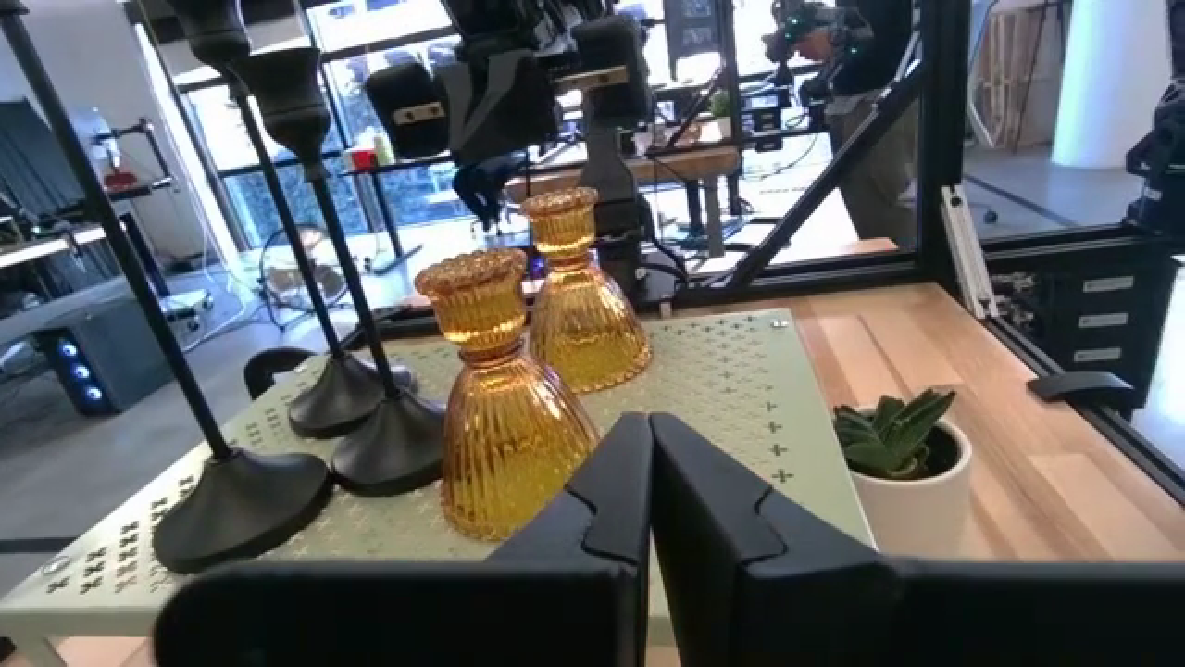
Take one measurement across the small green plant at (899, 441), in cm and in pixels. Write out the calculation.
Physical size ~ 4.7 cm
Endpoints: (892, 397), (905, 478)
Apparent size = sqrt((905 - 892)**2 + (478 - 397)**2) = 82 px
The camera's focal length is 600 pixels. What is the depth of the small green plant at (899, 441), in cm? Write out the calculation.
Depth = focal length * physical size / apparent size = 600 * 4.7 / 82 = 34.4 cm
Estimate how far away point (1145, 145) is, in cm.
66.2
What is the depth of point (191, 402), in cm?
23.5
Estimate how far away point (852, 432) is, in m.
0.33
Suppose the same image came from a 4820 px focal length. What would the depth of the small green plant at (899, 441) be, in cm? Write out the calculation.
Depth = focal length * physical size / apparent size = 4820 * 4.7 / 82 = 276.3 cm
